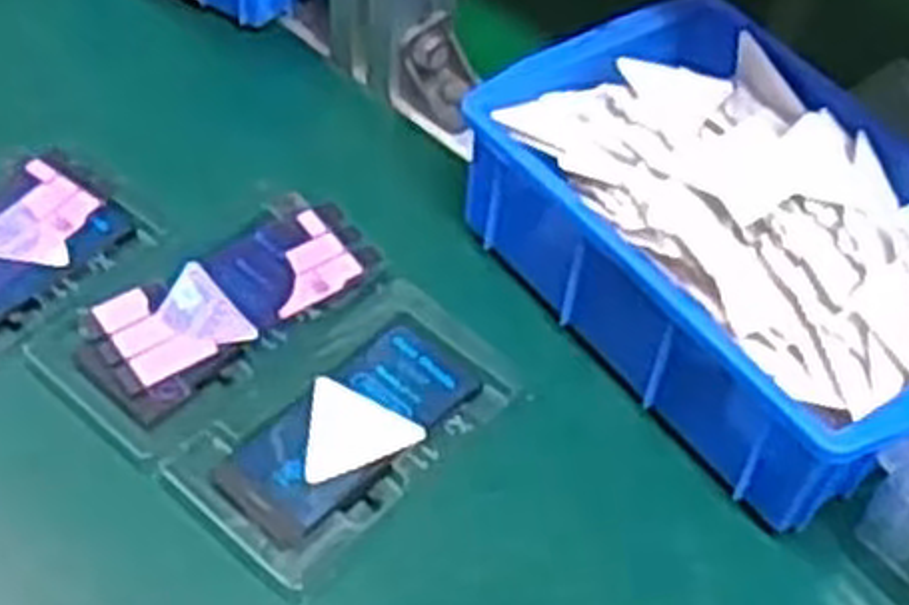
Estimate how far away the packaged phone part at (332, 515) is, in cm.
52.4
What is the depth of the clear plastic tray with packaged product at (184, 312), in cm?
55.5
